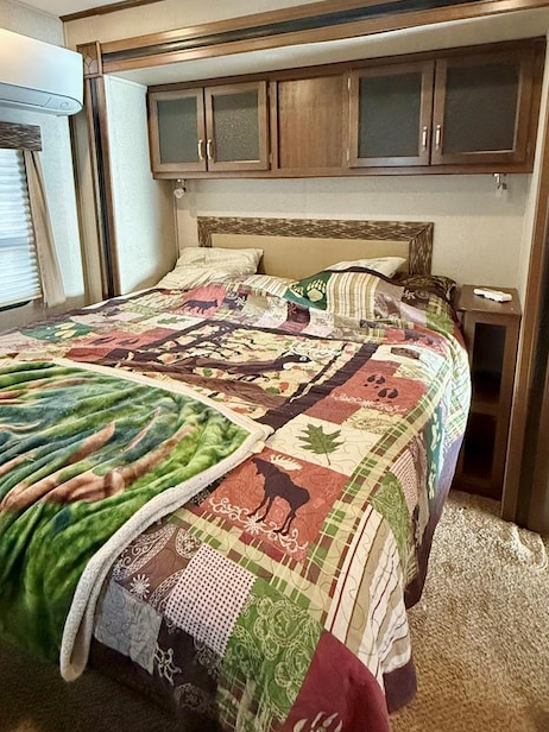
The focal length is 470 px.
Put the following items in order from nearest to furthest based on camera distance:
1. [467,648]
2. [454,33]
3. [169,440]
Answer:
[169,440] → [467,648] → [454,33]

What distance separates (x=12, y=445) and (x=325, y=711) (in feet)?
3.37

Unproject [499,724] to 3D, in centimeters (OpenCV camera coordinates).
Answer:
(64, 101, 148)

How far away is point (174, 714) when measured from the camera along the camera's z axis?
114 cm

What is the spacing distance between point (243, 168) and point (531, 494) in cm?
234

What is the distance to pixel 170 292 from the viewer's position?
3.10 m

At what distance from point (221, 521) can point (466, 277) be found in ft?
7.07

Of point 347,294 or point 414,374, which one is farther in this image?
point 347,294

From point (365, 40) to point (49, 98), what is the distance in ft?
5.60

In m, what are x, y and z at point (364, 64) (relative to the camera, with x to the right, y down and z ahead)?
(0.48, -1.61, 2.36)

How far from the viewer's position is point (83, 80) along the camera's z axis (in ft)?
9.08

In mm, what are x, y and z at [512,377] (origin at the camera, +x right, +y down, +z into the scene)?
(1125, 41, 2263)

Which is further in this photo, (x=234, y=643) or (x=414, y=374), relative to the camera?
(x=414, y=374)

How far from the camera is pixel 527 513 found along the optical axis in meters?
2.26

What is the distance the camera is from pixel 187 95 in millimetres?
2923

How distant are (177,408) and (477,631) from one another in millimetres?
1285

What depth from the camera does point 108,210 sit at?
306 cm

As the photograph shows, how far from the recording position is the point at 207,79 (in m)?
2.81

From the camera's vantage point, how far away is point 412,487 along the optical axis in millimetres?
1378

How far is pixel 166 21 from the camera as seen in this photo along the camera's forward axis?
8.06 ft

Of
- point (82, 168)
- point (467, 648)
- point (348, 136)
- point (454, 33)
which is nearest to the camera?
point (467, 648)

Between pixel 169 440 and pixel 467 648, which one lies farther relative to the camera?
pixel 467 648

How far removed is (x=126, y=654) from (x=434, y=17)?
2460 millimetres
